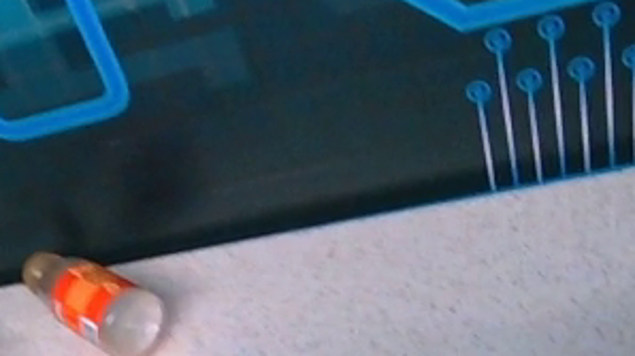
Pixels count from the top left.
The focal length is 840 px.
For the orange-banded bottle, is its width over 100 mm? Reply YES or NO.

NO

